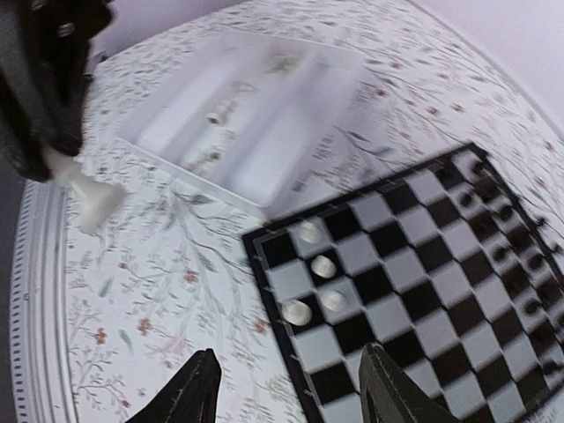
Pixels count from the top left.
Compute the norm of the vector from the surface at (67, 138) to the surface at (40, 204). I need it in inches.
18.3 in

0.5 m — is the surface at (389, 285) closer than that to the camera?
yes

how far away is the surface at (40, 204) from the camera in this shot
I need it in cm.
38.3 cm

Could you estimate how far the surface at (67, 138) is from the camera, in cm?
6.5 cm

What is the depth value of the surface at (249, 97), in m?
0.398 m

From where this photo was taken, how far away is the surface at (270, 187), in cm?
32.3 cm

